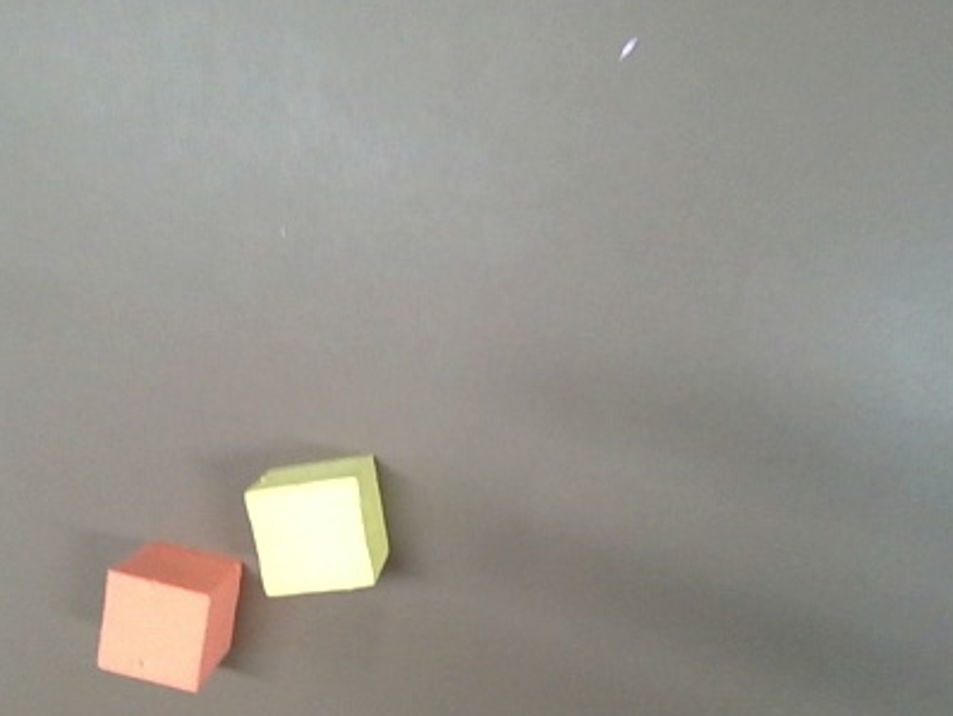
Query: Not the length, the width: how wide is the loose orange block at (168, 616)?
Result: 0.083 metres
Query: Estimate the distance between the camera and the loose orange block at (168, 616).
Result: 0.514 metres
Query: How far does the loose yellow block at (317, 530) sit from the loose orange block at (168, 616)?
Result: 0.100 metres
